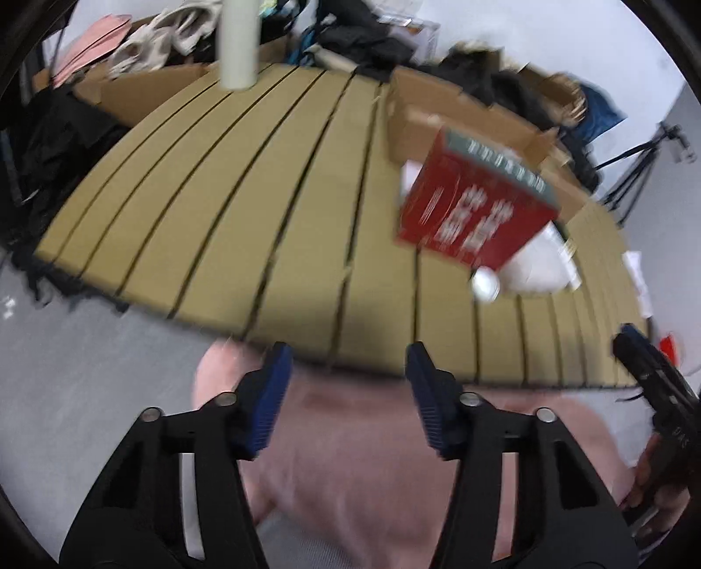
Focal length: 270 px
Operator: Of the two, the point at (424,76) and the desk near (245,209), which is closest to the camera? Reply in plain English.
Robot: That would be the desk near (245,209).
Operator: Which one is more distant from the lens: the point at (238,447) or the point at (189,159)? Reply in plain English.
Robot: The point at (189,159) is deeper.
Operator: Nearer to camera: the point at (285,442), or the point at (246,335)? Reply in plain English.
Robot: It looks like the point at (285,442) is nearer.
